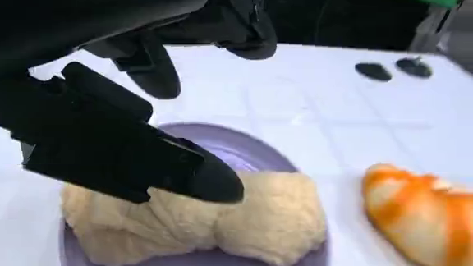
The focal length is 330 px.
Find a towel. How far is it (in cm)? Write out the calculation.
Pixel: (194, 222)
Opposite edges: (65, 219), (324, 219)
Apparent size = 324 - 65 = 259 px
Actual size ~ 17.7 cm
Distance from the camera = focal length * actual size / apparent size = 330 * 17.7 / 259 = 22.6 cm
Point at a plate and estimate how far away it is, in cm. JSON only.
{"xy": [268, 154], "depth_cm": 30.6}
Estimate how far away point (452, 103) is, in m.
0.472
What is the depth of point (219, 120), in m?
0.386
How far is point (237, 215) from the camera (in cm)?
21.3
